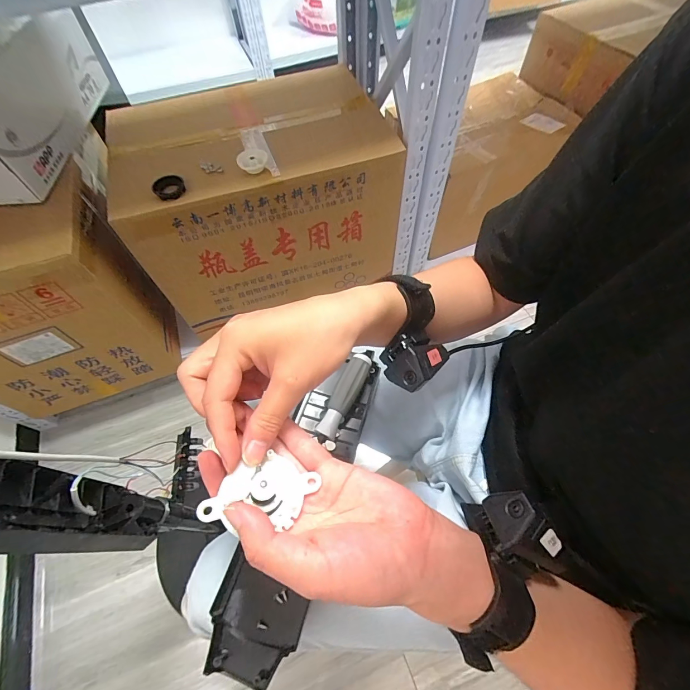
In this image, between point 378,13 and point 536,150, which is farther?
point 536,150

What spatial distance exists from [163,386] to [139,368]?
23.3cm

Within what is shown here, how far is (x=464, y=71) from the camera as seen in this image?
60.1cm

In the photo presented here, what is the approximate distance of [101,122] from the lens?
3.060 ft

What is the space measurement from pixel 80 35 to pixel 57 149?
363 mm

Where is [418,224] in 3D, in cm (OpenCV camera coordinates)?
(18.9, -30.8, 89.4)

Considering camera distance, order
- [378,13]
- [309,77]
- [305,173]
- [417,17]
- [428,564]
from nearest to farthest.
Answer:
[428,564] < [417,17] < [305,173] < [378,13] < [309,77]

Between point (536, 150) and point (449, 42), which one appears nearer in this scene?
point (449, 42)

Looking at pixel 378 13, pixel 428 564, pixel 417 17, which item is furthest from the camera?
pixel 378 13

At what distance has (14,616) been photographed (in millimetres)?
791

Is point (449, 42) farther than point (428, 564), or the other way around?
point (449, 42)

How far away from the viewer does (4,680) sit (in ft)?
2.45

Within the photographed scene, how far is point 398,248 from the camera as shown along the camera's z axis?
95.7 centimetres

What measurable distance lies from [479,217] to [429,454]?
0.80 metres

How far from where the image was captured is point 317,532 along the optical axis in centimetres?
19.5

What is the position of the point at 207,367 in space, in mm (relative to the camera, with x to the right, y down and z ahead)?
(-88, 15, 225)

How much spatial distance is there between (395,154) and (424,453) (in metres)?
0.57

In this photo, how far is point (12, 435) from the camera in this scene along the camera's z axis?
1002 mm

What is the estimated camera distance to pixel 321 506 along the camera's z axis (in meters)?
0.22

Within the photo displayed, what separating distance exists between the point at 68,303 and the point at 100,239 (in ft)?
0.61

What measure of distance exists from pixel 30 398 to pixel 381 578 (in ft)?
3.51

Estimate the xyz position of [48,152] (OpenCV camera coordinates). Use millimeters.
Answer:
(-602, -390, 711)

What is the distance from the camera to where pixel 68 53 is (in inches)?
29.80
